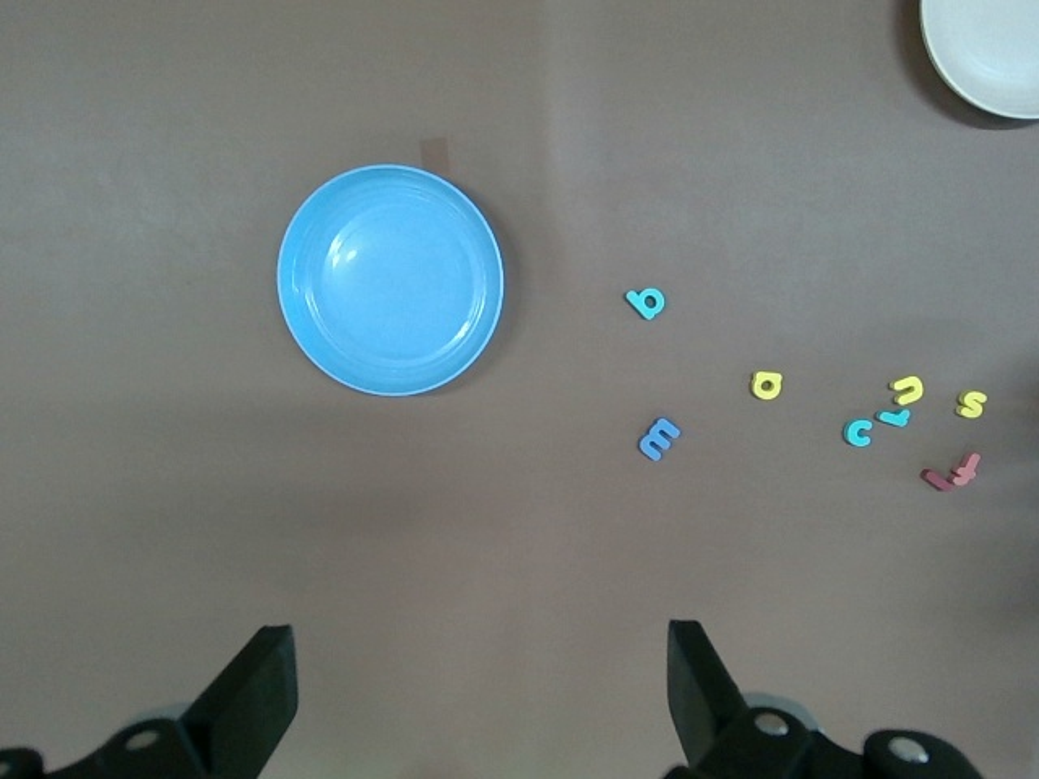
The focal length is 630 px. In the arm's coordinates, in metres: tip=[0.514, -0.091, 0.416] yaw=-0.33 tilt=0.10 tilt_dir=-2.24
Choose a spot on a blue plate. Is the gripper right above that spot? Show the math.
Blue plate: at (392, 279)
Where the gripper would land: (528, 382)
Offset right in the picture ≈ -0.121 m
Offset up in the picture ≈ 0.096 m
Picture right, in the arm's axes = (cos(yaw), sin(yaw)) = (cos(-0.33), sin(-0.33)) = (0.946, -0.324)
Picture up, in the arm's axes = (-sin(yaw), cos(yaw)) = (0.324, 0.946)
Move = offset right · picture right + offset up · picture up = -0.121 · (0.946, -0.324) + 0.096 · (0.324, 0.946) = (-0.083, 0.130) m
New position = tip + move = (0.514, -0.091) + (-0.083, 0.130) = (0.431, 0.039) m
Length of the move = √((-0.083)² + 0.130²) = 0.154 m
Lined up (within 0.02 m)? 0.154 ≥ 0.02, so no
